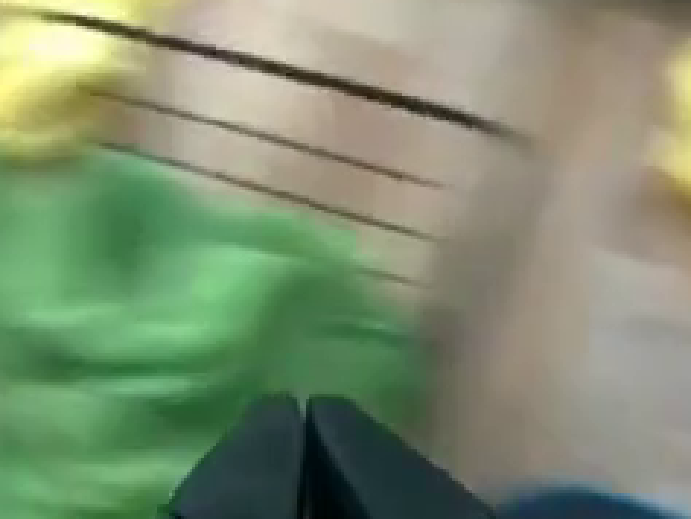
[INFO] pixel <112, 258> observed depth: 34 cm
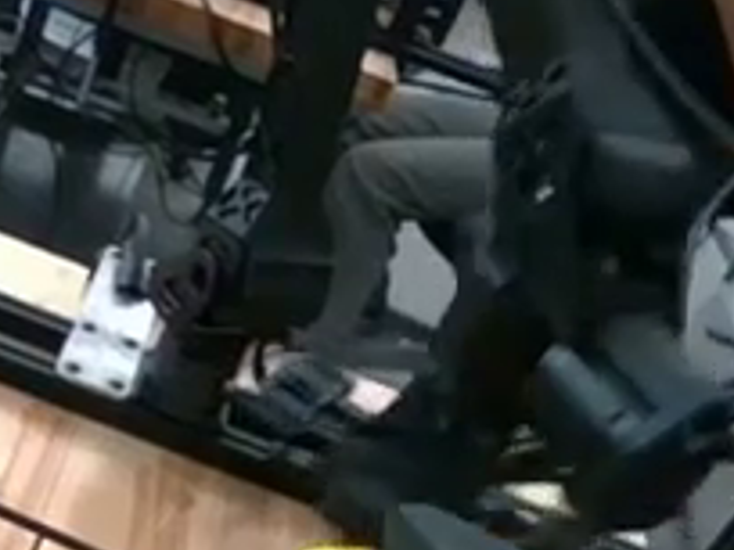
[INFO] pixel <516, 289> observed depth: 53 cm
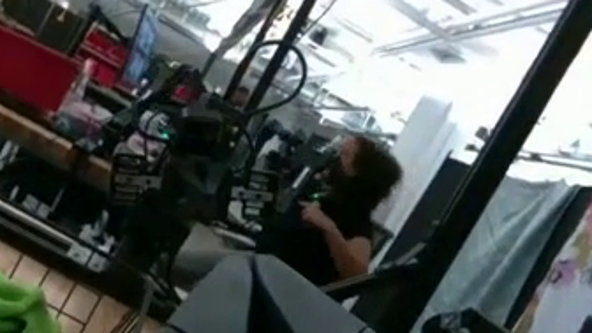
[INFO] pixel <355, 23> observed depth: 511 cm
